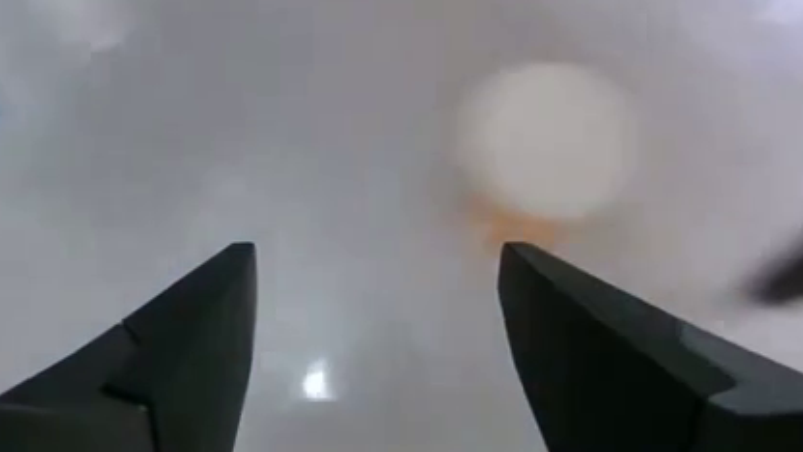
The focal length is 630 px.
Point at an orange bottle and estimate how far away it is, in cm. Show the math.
Position in the image: (547, 145)
Edges: (456, 153), (637, 153)
Size in the image = 637 - 456 = 181 px
Physical size ≈ 6.4 cm
Distance from the camera = focal length · physical size / size in the image = 630 · 6.4 / 181 = 22.3 cm
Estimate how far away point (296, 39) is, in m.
0.27
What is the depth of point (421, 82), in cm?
24.8
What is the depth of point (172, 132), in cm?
26.3
